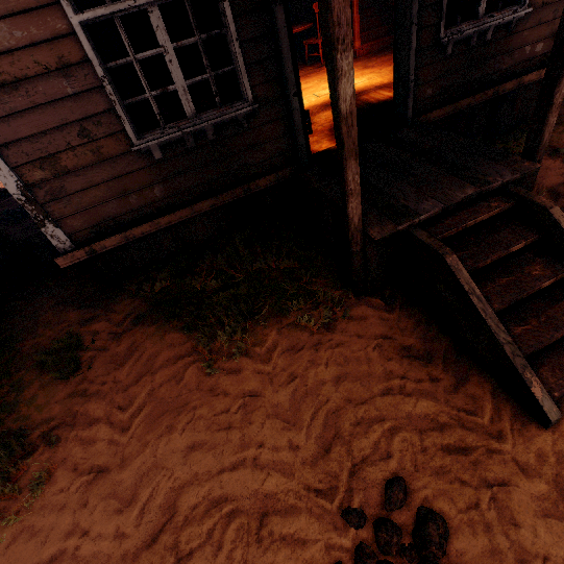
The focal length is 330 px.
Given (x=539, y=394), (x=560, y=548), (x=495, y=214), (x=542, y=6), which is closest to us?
(x=560, y=548)

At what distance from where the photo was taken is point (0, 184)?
8.99m

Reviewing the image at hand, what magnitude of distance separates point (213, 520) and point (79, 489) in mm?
1179

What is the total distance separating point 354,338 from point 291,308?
76cm

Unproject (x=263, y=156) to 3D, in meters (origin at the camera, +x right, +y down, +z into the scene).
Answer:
(-0.24, -1.62, 4.27)

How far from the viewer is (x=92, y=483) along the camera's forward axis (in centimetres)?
280

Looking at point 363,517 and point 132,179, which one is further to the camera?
point 132,179

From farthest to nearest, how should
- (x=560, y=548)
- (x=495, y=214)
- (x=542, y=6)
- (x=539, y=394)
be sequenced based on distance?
(x=542, y=6)
(x=495, y=214)
(x=539, y=394)
(x=560, y=548)

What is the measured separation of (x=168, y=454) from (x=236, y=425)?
1.94 ft

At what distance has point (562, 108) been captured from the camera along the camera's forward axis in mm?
5962

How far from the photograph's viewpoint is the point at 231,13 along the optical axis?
10.7 feet

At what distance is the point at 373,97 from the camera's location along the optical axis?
223 inches

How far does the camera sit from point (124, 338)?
3.89 m

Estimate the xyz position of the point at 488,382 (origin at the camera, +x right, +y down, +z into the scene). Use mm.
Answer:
(1821, 878, 2938)

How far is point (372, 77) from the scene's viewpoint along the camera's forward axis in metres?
6.55

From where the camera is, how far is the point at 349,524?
7.77 feet

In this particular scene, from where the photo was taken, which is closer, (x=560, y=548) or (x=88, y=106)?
(x=560, y=548)

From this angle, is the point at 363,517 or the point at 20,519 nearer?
the point at 363,517

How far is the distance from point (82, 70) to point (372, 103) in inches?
167

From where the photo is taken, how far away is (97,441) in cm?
303

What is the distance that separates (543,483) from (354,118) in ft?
9.65

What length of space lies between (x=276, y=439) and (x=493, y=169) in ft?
11.3

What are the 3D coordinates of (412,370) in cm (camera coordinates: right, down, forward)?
(122, 82, 311)
